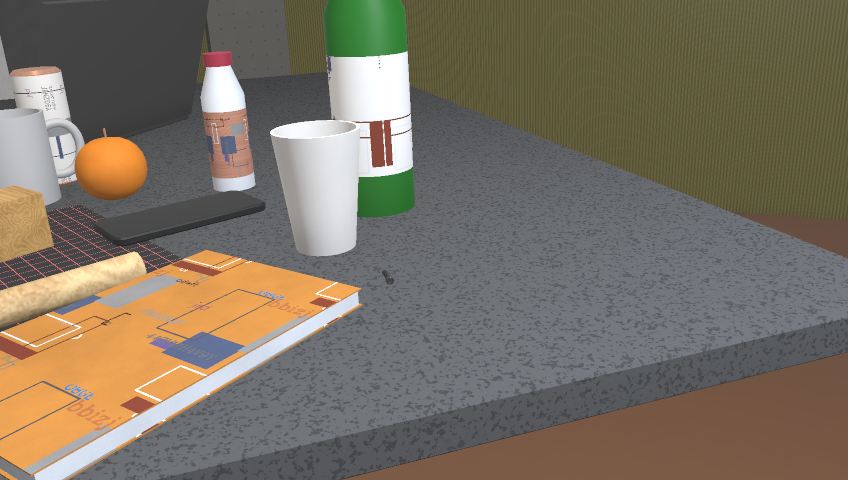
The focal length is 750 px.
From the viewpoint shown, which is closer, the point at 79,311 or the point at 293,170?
the point at 79,311

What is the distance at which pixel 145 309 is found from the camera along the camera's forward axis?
19.79 inches

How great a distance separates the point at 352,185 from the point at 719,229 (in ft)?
1.034

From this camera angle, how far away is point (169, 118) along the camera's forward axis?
1219mm

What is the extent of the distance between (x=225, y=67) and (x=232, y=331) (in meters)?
0.414

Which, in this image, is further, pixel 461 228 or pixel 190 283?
pixel 461 228

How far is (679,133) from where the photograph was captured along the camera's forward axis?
342.6 cm

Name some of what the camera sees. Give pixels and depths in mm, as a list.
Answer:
- phone (177, 217): 712 mm
- mug (32, 152): 782 mm

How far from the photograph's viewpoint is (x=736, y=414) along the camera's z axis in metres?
1.928

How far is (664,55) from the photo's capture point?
3340 millimetres

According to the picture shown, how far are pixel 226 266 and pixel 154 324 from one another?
0.328ft

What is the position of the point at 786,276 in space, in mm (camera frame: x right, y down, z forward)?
(263, 26, 541)

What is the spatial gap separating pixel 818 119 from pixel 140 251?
10.597ft

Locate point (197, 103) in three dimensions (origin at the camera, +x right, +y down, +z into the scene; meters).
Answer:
(-0.432, -0.260, 1.422)

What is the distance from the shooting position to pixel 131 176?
2.584 feet

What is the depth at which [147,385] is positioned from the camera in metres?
0.408

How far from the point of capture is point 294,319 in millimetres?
478

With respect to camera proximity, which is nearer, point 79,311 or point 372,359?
point 372,359
